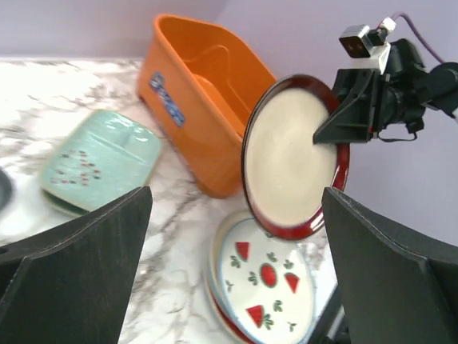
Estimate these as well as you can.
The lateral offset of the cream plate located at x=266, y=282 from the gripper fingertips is 3.4 cm right.
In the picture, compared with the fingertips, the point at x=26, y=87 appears higher.
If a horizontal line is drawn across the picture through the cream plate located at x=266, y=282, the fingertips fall above it.
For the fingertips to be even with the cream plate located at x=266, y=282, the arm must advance 8.8 cm.
